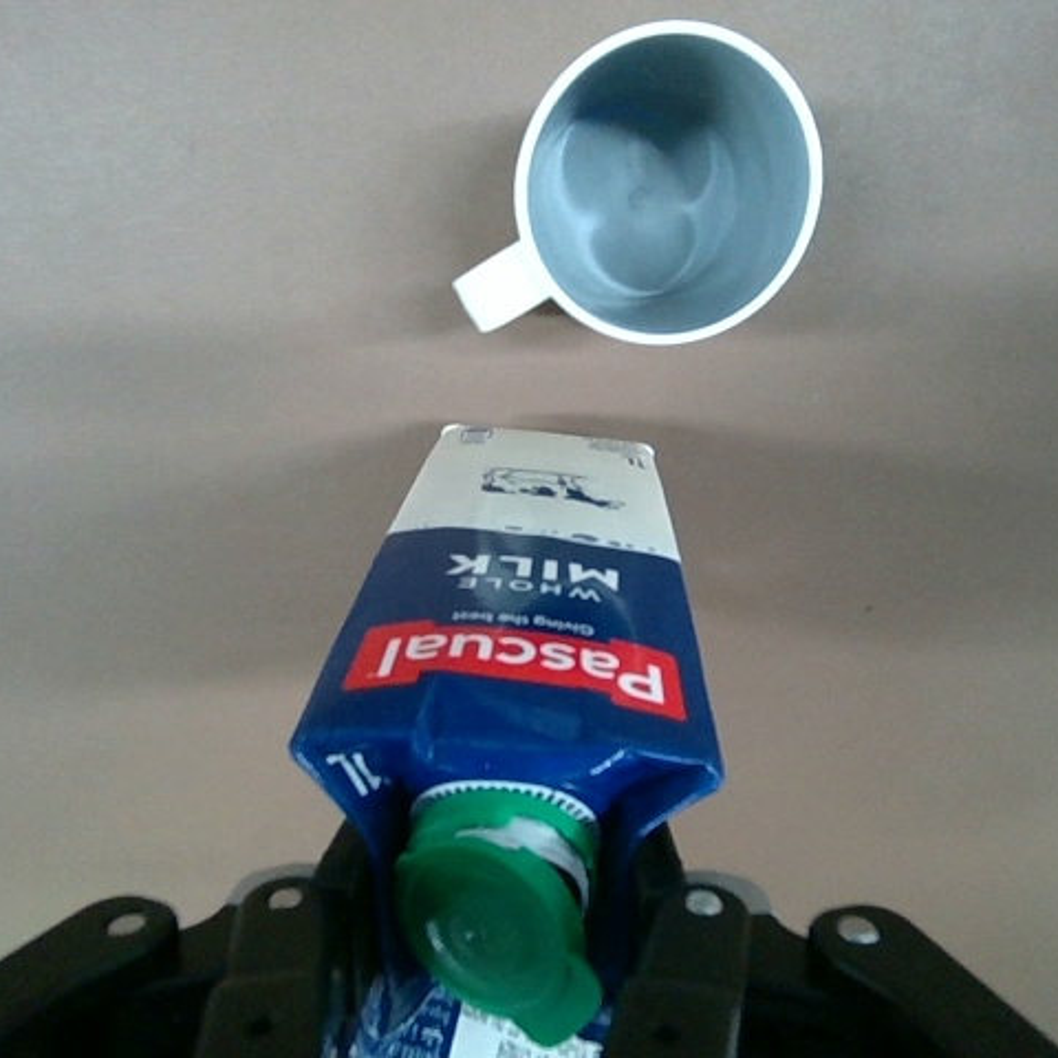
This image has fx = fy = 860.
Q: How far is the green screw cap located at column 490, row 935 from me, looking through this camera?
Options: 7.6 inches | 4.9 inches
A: 4.9 inches
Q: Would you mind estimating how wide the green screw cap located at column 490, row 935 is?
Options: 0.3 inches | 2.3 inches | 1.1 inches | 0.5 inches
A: 1.1 inches
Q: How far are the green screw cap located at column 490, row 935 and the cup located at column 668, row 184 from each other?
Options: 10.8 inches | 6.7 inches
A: 10.8 inches
